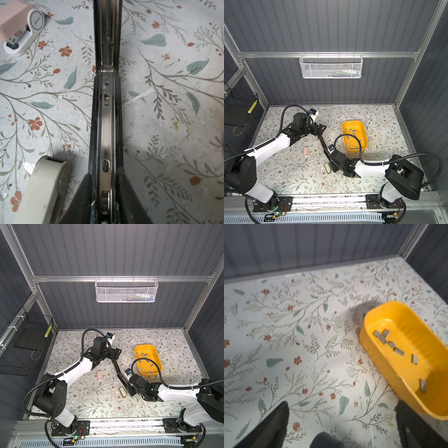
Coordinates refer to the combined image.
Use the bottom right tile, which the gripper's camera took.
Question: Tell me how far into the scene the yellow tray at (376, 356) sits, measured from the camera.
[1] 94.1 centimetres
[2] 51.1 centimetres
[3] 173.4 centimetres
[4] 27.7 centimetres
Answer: [4] 27.7 centimetres

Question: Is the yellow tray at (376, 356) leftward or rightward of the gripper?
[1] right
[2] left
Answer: [1] right

